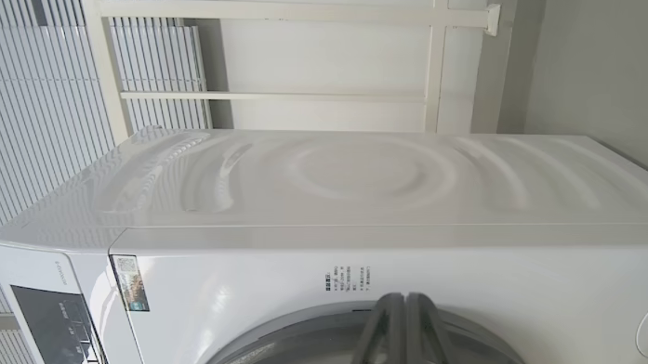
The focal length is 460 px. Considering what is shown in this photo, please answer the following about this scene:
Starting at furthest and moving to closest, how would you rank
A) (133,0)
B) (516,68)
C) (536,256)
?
(133,0), (516,68), (536,256)

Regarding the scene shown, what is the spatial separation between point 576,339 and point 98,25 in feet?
4.13

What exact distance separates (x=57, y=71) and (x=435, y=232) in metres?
1.41

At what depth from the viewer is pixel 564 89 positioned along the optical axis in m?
1.00

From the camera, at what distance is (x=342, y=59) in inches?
56.40

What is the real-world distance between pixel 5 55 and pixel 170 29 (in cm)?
49.5

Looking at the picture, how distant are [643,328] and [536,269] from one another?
0.584 ft

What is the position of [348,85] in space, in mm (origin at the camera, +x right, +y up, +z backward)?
(73, 284, -1456)

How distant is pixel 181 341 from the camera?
50.3 centimetres

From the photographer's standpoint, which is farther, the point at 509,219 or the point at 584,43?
the point at 584,43

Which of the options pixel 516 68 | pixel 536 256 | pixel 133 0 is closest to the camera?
pixel 536 256

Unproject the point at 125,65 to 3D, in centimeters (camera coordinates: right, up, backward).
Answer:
(-56.3, 32.2, -147.7)

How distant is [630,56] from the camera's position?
0.77 metres

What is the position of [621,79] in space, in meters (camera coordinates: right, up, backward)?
(0.522, 0.187, -0.785)

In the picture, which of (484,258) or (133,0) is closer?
(484,258)

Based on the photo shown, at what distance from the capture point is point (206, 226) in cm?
51.1

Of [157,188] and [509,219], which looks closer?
[509,219]

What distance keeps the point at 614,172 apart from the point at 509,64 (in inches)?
22.96

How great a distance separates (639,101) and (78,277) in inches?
33.02

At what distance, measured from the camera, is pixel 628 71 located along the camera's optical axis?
766 mm

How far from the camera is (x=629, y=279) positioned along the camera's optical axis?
461 millimetres

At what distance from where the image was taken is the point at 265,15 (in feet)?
4.35

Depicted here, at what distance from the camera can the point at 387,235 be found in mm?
487
